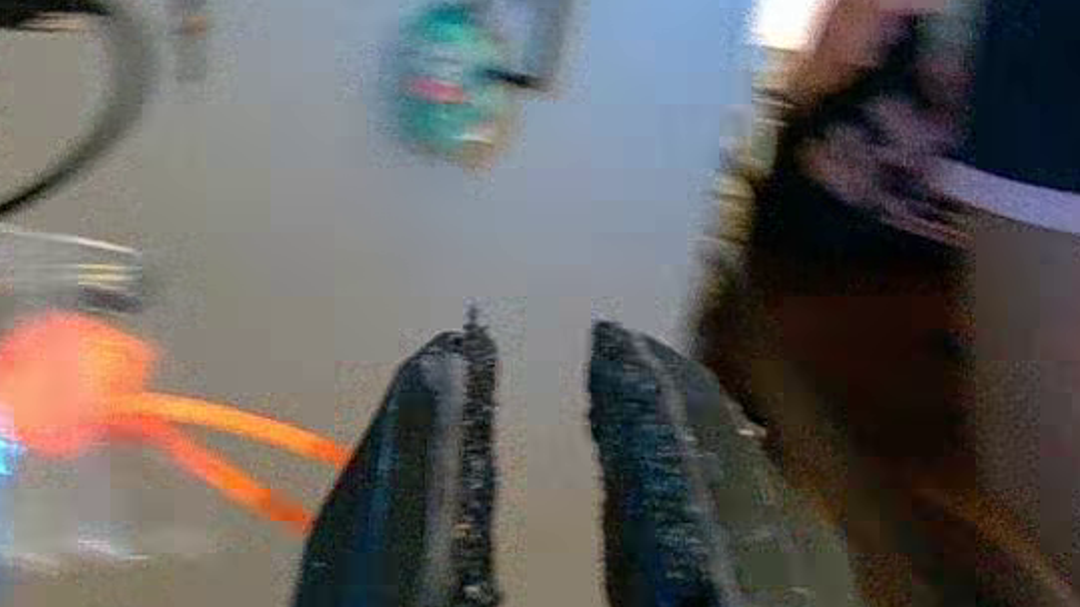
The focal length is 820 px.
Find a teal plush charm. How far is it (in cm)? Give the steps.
Position in the image: (451, 95)
Edges: (450, 156), (462, 4)
Apparent size = √((462 - 450)² + (156 - 4)²) = 152 px
Real size ≈ 10.0 cm
Depth = focal length · real size / apparent size = 820 · 10.0 / 152 = 53.9 cm
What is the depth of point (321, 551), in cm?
7.4
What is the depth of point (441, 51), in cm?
54.3
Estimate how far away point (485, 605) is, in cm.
6.7
